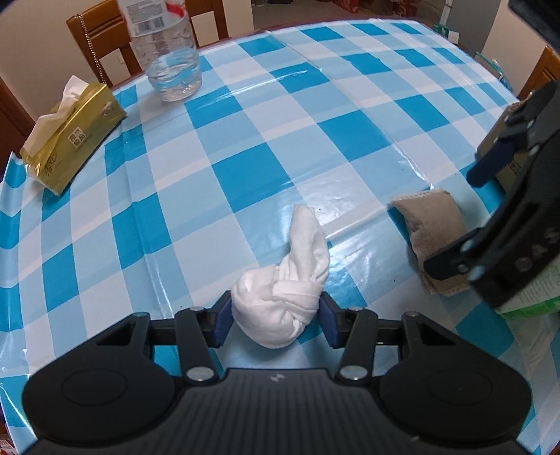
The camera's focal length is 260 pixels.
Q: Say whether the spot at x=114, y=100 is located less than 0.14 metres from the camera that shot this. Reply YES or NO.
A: NO
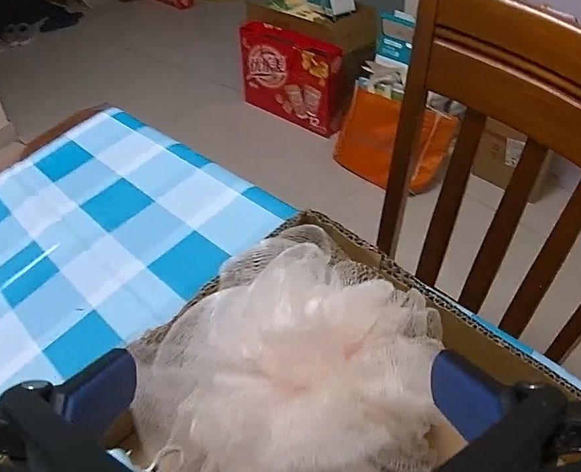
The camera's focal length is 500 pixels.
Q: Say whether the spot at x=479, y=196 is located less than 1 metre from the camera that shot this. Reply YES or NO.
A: NO
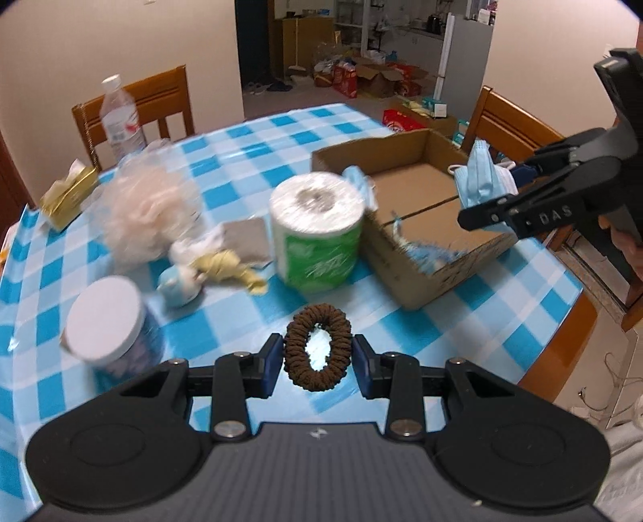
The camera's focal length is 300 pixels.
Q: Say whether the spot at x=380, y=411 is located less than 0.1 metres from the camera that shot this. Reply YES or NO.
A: NO
